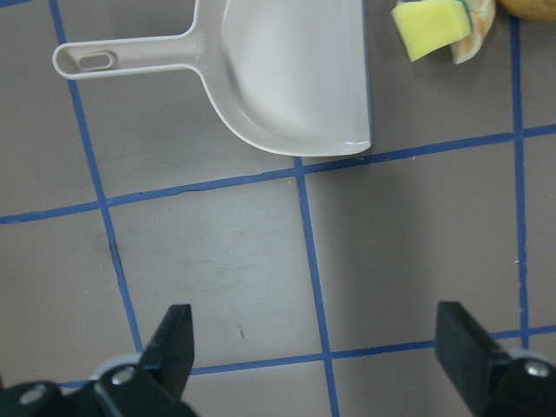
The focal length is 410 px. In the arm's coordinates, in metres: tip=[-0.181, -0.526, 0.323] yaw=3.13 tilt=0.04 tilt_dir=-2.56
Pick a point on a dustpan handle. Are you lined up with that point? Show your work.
Dustpan handle: at (120, 56)
Spot straight below the gripper: (292, 189)
Offset right in the picture ≈ -0.165 m
Offset up in the picture ≈ 0.142 m
Picture right, in the arm's axes = (cos(yaw), sin(yaw)) = (cos(3.13), sin(3.13)) = (-1.000, 0.012)
Picture up, in the arm's axes = (-sin(yaw), cos(yaw)) = (-0.012, -1.000)
Move = offset right * picture right + offset up * picture up = -0.165 * (-1.000, 0.012) + 0.142 * (-0.012, -1.000) = (0.163, -0.144) m
New position = tip + move = (-0.181, -0.526) + (0.163, -0.144) = (-0.018, -0.670) m
Length of the move = sqrt(0.163^2 + (-0.144)^2) = 0.217 m
Lined up (within 0.02 m)? 0.217 >= 0.02, so no
